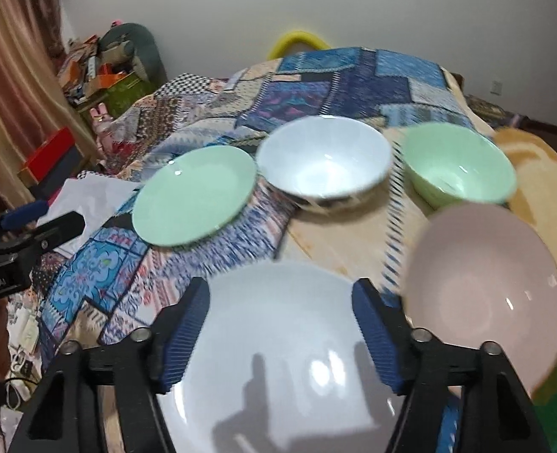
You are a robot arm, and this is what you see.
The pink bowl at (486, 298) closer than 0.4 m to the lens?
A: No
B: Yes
B
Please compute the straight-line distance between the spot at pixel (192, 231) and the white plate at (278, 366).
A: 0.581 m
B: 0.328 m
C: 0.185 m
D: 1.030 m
C
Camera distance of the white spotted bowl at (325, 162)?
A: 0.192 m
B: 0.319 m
B
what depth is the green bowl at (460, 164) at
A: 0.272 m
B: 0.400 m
A
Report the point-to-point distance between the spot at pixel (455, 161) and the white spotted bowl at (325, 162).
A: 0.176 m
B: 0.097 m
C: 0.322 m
A
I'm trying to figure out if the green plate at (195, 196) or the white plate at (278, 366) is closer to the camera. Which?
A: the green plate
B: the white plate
B
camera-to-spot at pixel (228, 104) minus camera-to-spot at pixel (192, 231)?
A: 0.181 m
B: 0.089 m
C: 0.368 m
C
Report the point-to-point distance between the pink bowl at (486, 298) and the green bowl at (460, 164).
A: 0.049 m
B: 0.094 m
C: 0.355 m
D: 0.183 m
D
